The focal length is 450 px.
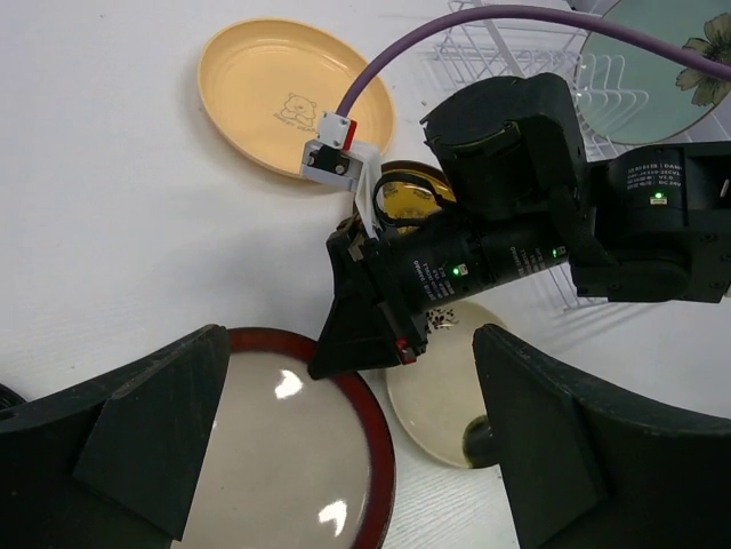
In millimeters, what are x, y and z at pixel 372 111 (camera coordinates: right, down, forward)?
(5, -186, 490)

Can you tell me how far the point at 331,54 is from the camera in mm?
496

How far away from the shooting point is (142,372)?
0.100 metres

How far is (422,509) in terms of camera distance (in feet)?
1.151

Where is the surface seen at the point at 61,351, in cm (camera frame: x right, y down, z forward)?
(-21.1, 4.8, 30.3)

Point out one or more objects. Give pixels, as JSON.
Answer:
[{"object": "small dark brown-and-gold plate", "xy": [411, 189]}]

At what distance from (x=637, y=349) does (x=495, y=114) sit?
423 millimetres

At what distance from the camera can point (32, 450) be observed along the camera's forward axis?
64mm

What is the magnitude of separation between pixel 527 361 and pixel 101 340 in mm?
310

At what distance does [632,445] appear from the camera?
61mm

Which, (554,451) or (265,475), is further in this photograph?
(265,475)

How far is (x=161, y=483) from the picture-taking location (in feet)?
0.338

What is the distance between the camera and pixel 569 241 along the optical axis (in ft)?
0.747

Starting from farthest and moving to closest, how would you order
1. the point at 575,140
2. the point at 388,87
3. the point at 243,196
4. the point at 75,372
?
the point at 388,87 > the point at 243,196 > the point at 75,372 > the point at 575,140

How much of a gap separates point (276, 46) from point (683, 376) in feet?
1.956

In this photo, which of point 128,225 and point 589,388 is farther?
point 128,225

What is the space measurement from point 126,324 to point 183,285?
0.163 feet

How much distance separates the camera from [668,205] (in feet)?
0.701
